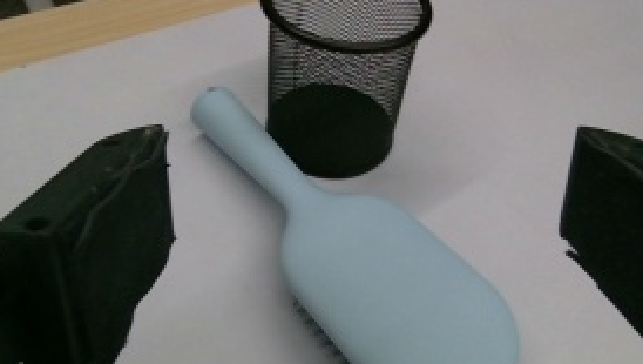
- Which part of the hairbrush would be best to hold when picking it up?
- Its narrow handle.
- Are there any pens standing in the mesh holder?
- No, it's empty.
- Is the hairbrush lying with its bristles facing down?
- Yes, the bristles are facing down towards the table.
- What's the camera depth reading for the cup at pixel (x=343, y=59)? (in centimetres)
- 24.3 centimetres, roughly.
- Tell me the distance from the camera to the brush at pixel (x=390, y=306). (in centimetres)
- Roughly 21.5 centimetres from the viewpoint.
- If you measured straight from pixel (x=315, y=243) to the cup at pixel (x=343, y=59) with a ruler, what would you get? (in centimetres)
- ~8.8 centimetres
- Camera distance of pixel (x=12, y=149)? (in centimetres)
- Approximately 30.5 centimetres.
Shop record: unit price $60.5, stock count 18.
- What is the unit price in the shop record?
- $60.5
